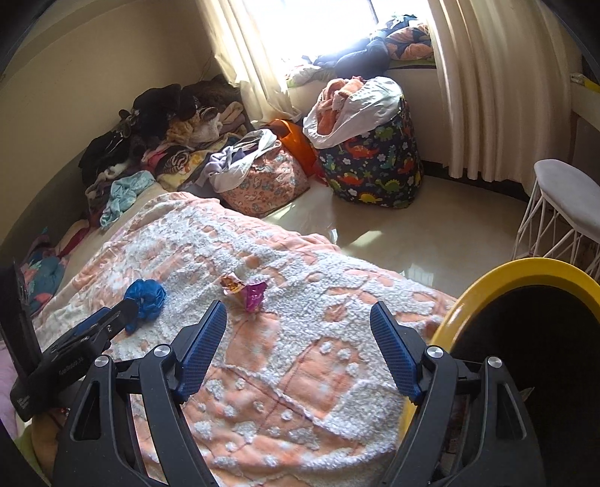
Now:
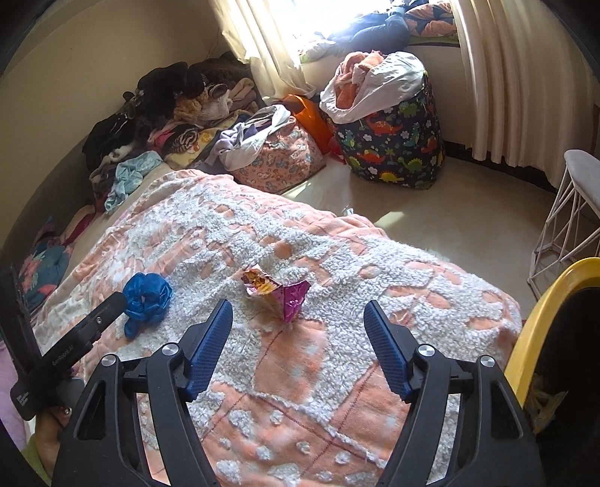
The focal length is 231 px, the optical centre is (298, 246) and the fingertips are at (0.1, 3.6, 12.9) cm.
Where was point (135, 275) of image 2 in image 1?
[136, 281]
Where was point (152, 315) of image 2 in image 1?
[149, 313]
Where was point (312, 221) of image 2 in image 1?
[278, 239]
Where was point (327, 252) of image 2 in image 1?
[285, 263]
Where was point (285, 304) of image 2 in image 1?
[248, 298]
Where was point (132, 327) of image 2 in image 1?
[131, 324]
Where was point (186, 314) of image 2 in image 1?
[177, 311]
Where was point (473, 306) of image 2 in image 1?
[401, 303]
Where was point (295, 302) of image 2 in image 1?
[254, 296]
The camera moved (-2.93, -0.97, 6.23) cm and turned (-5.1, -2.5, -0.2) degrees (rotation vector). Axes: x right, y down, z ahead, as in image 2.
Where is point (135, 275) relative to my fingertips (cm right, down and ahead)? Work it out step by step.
Same point in image 1: (136, 281)
Lens distortion: too large to triangulate
Depth ≈ 22.4 cm
Right of the camera ≈ -19.5 cm
Down from the camera ≈ 3.5 cm
Offset = (right, down, depth) − fingertips = (-19.5, 3.5, 22.4) − (0.1, 3.6, 12.9) = (-19.6, -0.1, 9.5) cm
Between the fingers? no
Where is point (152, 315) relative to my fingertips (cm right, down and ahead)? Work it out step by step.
Same point in image 1: (149, 313)
Lens distortion: too large to triangulate
Depth ≈ 20.8 cm
Right of the camera ≈ -16.1 cm
Down from the camera ≈ 7.6 cm
Offset = (right, down, depth) − fingertips = (-16.1, 7.6, 20.8) − (0.1, 3.6, 12.9) = (-16.2, 4.0, 7.9) cm
Between the fingers? no
